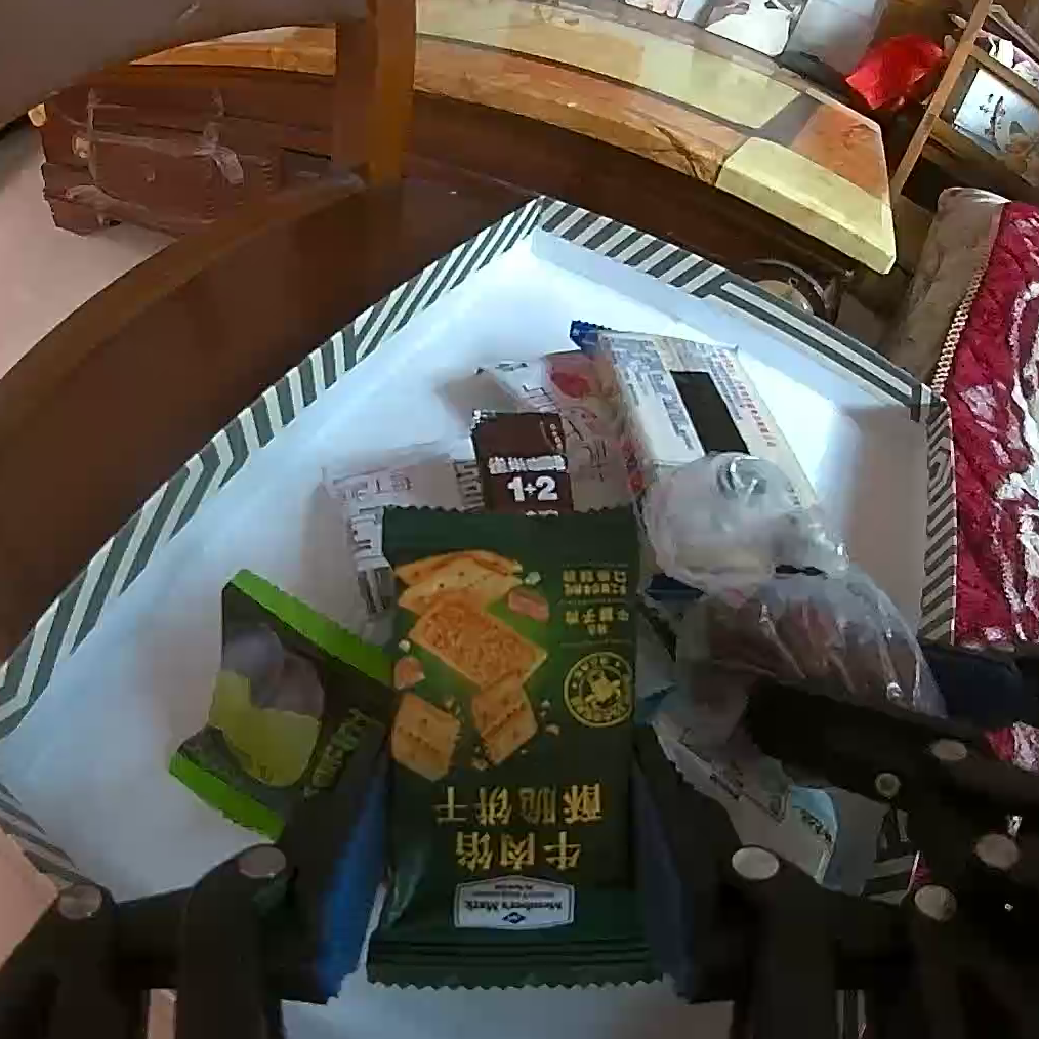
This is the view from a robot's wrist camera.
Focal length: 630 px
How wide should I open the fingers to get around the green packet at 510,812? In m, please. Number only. 0.043
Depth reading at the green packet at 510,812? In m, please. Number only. 0.105
